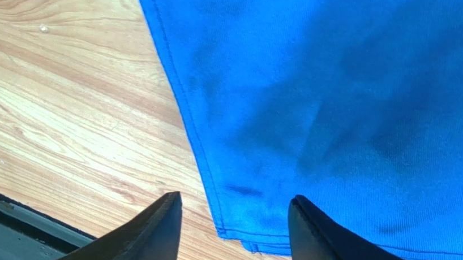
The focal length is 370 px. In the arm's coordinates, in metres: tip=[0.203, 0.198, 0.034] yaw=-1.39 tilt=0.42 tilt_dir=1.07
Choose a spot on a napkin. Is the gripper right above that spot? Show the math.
Napkin: at (403, 101)
Where the gripper would land: (248, 170)
Gap right in the image ≈ 0.056 m
Gap up in the image ≈ 0.045 m
Image right, in the arm's axes = (cos(yaw), sin(yaw)) = (cos(-1.39), sin(-1.39)) = (0.180, -0.984)
Image up, in the arm's axes = (-sin(yaw), cos(yaw)) = (0.984, 0.180)
Move = gap right · image right + gap up · image up = 0.056 · (0.180, -0.984) + 0.045 · (0.984, 0.180) = (0.054, -0.047) m
Goal = tip + move = (0.203, 0.198) + (0.054, -0.047) = (0.257, 0.151) m
Distance to move = √(0.054² + (-0.047)²) = 0.072 m
Lined up (within 0.02 m)? 0.072 ≥ 0.02, so no
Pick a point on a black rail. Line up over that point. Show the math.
Black rail: at (4, 229)
Where the gripper would land: (248, 170)
Gap right in the image ≈ -0.207 m
Gap up in the image ≈ -0.113 m
Image right, in the arm's axes = (cos(yaw), sin(yaw)) = (cos(-1.39), sin(-1.39)) = (0.180, -0.984)
Image up, in the arm's axes = (-sin(yaw), cos(yaw)) = (0.984, 0.180)
Move = gap right · image right + gap up · image up = -0.207 · (0.180, -0.984) + (-0.113) · (0.984, 0.180) = (-0.148, 0.183) m
Goal = tip + move = (0.203, 0.198) + (-0.148, 0.183) = (0.055, 0.381) m
Distance to move = √((-0.148)² + 0.183²) = 0.235 m
Lined up before the move (within 0.02 m)? 0.235 ≥ 0.02, so no
